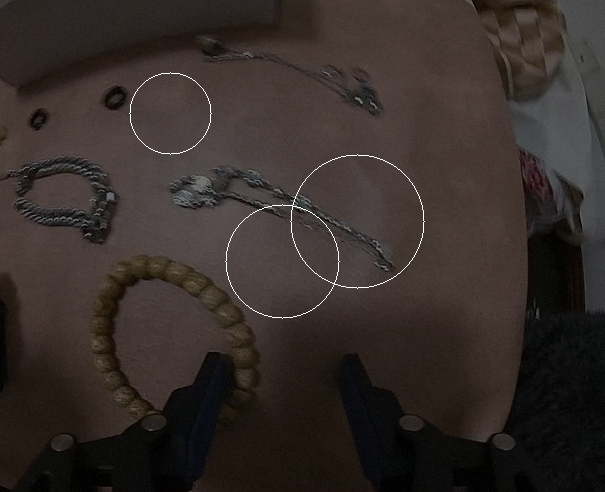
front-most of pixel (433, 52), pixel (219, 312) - Pixel (219, 312).
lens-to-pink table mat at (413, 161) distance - 13.7 centimeters.
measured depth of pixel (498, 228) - 13.6 centimeters.
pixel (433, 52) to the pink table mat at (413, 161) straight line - 7.8 centimeters.
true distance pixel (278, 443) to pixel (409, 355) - 6.8 centimeters.
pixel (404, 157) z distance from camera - 13.7 centimeters.
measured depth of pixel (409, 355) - 12.5 centimeters.
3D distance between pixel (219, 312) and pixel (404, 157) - 10.5 centimeters.
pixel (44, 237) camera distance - 12.2 centimeters.
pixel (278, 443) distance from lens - 11.7 centimeters.
